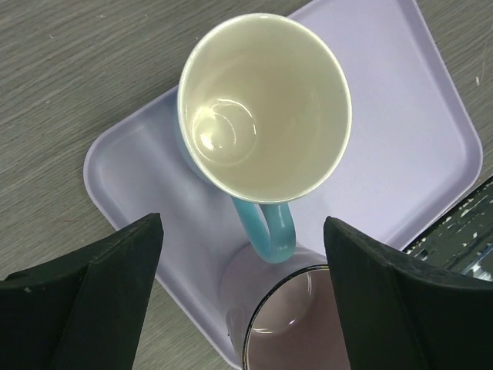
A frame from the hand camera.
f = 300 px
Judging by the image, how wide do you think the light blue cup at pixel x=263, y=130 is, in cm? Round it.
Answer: 8 centimetres
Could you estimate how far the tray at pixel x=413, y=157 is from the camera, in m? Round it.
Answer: 0.28 metres
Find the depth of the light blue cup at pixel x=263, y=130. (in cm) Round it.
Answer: 22 centimetres
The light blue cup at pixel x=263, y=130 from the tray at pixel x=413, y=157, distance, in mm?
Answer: 158 millimetres
